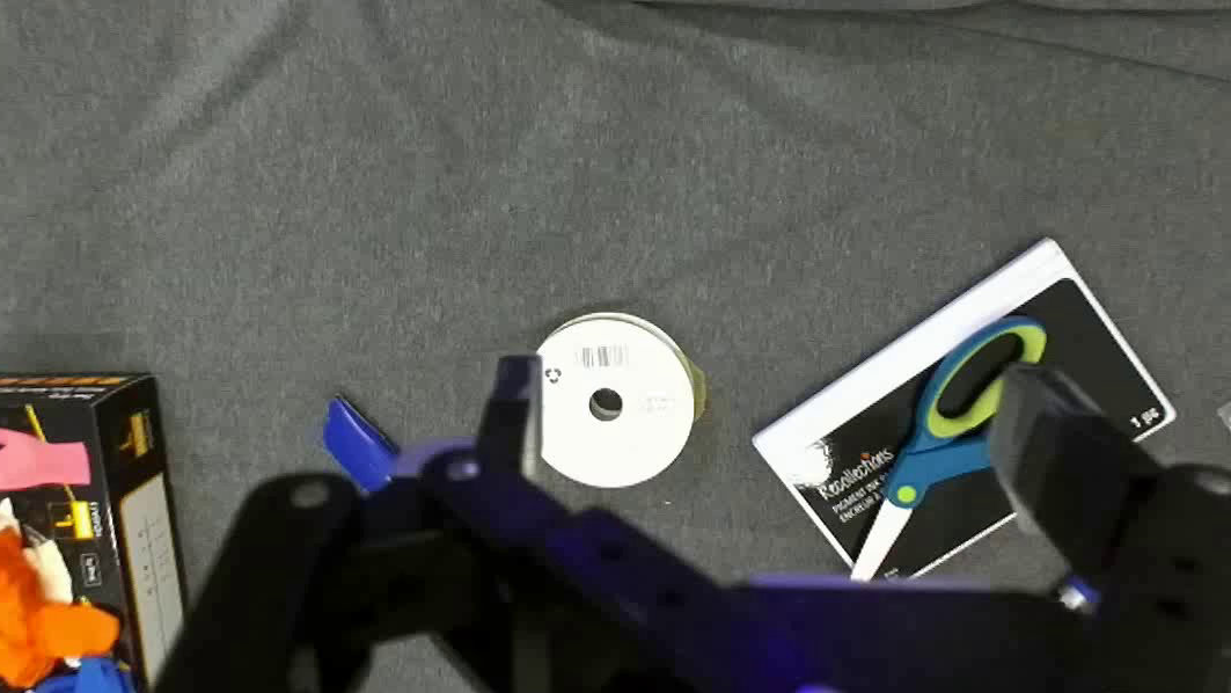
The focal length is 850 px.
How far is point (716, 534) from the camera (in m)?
0.52
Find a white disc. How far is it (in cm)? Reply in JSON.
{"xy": [631, 435], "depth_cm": 48.6}
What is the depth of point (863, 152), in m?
0.46
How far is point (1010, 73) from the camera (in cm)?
44.2
